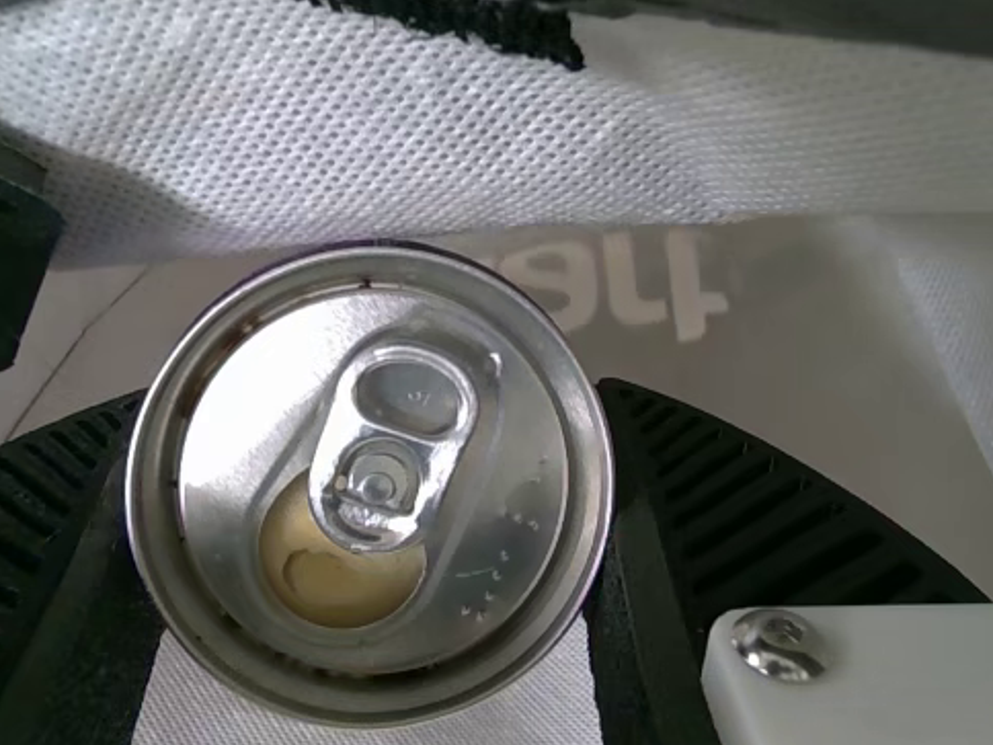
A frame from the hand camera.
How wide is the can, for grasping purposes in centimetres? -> 5.4
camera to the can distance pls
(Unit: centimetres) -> 8.9
